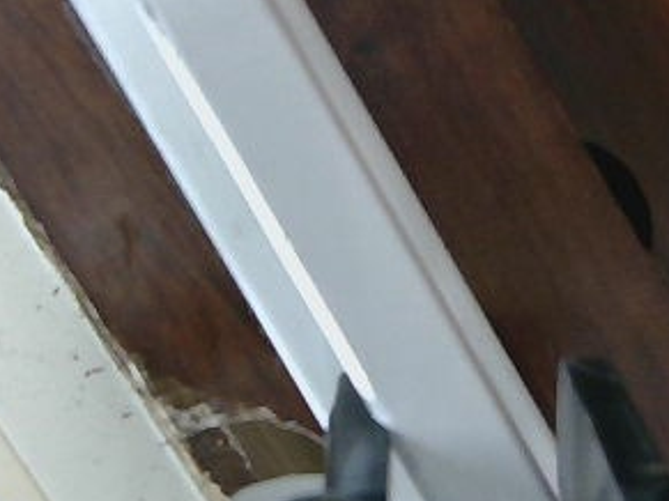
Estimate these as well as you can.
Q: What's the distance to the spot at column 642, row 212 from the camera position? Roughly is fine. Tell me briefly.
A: Roughly 23 cm.
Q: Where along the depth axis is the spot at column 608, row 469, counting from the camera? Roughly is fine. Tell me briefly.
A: I'd say 12 cm.
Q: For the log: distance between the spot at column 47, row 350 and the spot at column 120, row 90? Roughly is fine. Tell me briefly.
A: Around 9 cm, point to point.
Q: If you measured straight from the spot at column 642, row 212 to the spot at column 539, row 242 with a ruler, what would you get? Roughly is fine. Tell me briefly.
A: About 7 cm, straight-line.
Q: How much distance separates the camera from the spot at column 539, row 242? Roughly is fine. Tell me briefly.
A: The spot at column 539, row 242 sits about 17 cm away.
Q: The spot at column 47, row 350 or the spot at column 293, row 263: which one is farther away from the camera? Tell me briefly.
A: The spot at column 47, row 350 lies farther out.
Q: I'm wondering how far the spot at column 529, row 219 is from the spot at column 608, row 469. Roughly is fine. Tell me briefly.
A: roughly 6 cm
